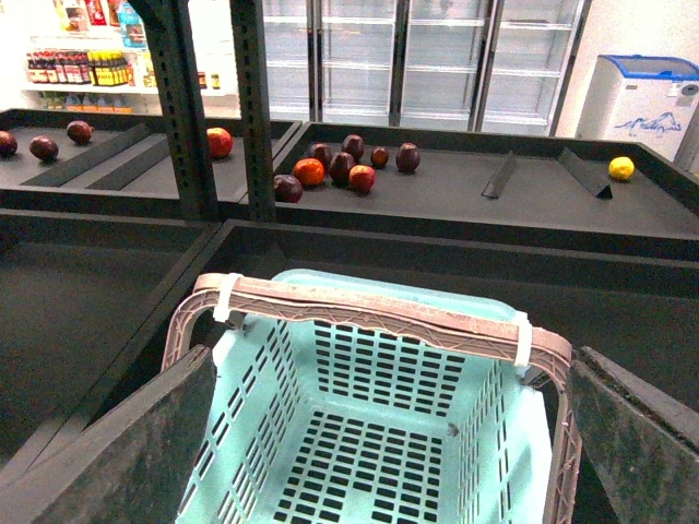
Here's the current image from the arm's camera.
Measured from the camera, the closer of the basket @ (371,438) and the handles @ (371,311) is the handles.
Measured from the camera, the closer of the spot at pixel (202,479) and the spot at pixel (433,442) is the spot at pixel (202,479).
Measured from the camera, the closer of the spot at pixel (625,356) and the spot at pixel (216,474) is the spot at pixel (216,474).
